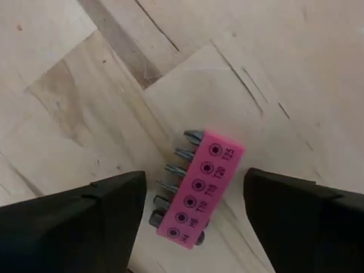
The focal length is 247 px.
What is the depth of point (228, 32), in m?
0.080
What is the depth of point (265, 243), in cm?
7.8
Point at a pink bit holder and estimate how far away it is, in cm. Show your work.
Pixel: (200, 190)
Endpoints: (181, 180), (219, 199)
Size in pixels = √((219 − 181)² + (199 − 180)²) = 42 px
Physical size ≈ 1.6 cm
Depth = focal length × physical size ÷ size in pixels = 247 × 1.6 ÷ 42 = 9.4 cm
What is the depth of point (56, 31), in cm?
8.1
